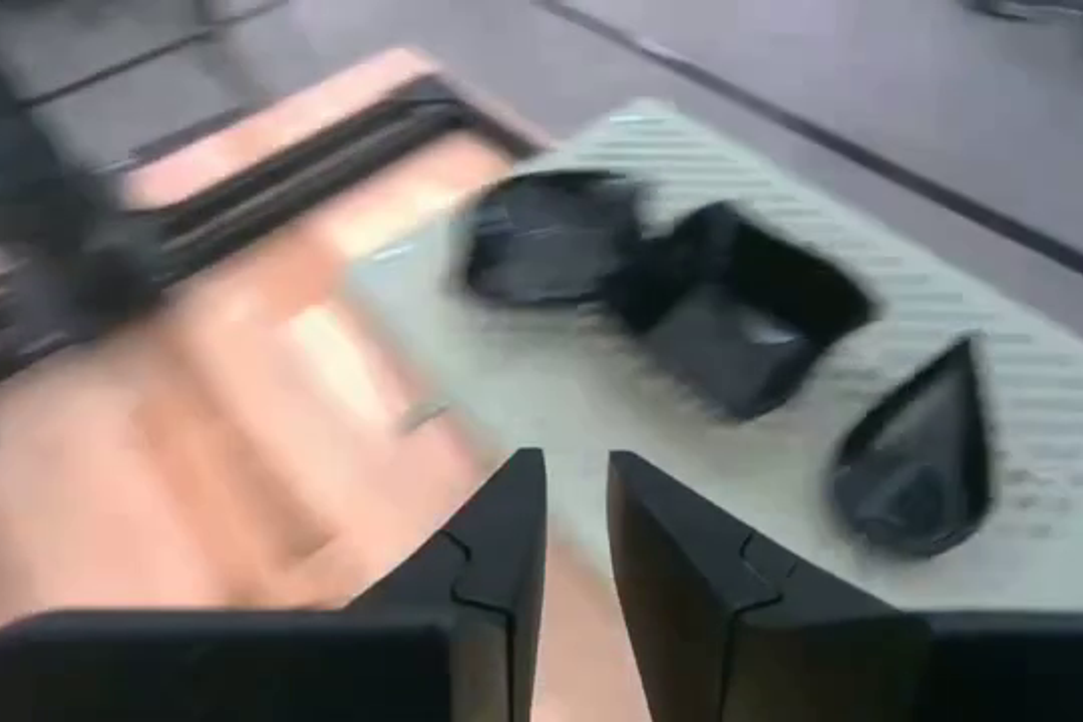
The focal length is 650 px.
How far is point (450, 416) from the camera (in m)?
0.461
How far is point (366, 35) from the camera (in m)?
2.378
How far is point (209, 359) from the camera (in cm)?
50.7
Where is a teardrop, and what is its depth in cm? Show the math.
Location: (915, 466)
Endpoints: (849, 528), (986, 419)
Apparent span = √((986 − 849)² + (528 − 419)²) = 175 px
Physical span ≈ 6.2 cm
Depth = focal length × physical span / apparent span = 650 × 6.2 / 175 = 23.0 cm
